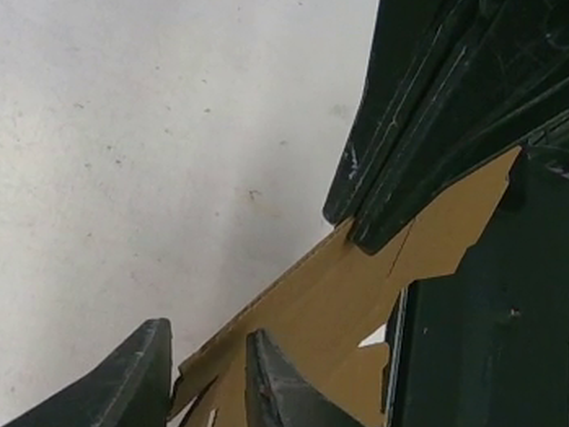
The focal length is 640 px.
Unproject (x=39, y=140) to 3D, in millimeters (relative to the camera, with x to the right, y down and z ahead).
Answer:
(-137, -41, 352)

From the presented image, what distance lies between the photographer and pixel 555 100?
0.552 ft

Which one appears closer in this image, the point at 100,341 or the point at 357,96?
the point at 100,341

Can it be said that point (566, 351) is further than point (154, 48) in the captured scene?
Yes

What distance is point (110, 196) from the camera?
1.178 feet

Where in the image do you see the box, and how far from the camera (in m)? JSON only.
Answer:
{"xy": [330, 308], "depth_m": 0.198}

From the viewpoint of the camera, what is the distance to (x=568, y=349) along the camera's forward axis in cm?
47.3

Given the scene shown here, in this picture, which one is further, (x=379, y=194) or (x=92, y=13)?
(x=92, y=13)

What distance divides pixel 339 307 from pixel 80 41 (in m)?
0.267

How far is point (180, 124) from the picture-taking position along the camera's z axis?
0.397 metres

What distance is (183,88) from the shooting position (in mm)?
408

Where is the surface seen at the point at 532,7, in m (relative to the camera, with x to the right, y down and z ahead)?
(0.047, -0.039, 0.130)

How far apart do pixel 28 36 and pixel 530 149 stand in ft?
1.219

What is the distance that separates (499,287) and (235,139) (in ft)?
0.705

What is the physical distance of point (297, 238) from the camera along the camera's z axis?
0.405m

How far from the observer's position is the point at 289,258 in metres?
0.398

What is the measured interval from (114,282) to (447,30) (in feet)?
0.811

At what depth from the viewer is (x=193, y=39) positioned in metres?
0.425
